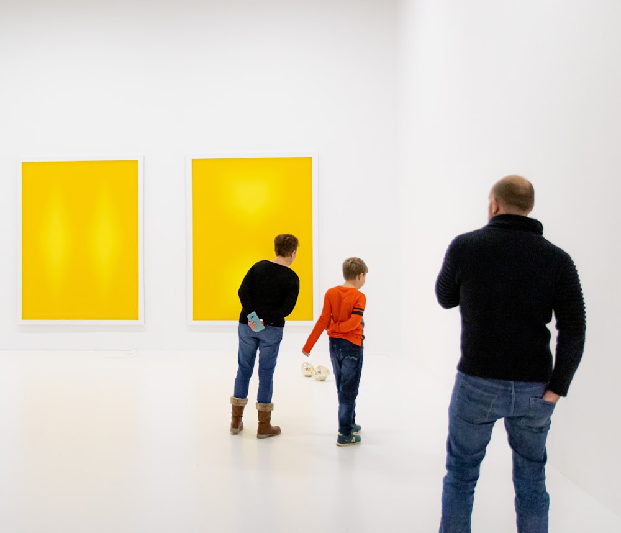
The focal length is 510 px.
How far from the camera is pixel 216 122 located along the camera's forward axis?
6375 mm

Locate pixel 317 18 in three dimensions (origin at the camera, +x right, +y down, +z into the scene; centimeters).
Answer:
(8, -311, 636)

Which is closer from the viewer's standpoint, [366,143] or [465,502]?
[465,502]

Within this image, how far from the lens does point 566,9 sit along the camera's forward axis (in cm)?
256

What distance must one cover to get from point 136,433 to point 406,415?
73.1 inches

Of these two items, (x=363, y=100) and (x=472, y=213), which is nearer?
(x=472, y=213)

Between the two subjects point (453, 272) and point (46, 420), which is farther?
point (46, 420)

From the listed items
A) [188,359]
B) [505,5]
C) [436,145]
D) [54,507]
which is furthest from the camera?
[188,359]

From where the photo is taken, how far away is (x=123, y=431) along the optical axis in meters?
3.31

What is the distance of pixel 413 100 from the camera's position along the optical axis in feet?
18.5

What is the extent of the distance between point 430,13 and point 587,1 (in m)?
2.87

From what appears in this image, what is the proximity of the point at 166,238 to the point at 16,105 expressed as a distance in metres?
2.58

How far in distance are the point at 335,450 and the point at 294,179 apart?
3.95 metres

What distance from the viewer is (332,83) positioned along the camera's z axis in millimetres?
6344

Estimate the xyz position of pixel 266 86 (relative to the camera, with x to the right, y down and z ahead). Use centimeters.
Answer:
(-55, -226, 636)

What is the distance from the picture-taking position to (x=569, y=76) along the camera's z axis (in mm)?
2547

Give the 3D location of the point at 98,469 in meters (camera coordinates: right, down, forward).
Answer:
(-1.12, 1.07, 2.67)

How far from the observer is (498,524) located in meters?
2.12

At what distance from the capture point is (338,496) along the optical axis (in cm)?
235

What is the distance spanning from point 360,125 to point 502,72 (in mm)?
3080

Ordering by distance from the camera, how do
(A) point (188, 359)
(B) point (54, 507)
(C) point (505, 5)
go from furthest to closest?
(A) point (188, 359), (C) point (505, 5), (B) point (54, 507)

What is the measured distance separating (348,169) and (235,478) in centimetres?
448

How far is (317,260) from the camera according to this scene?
6258 mm
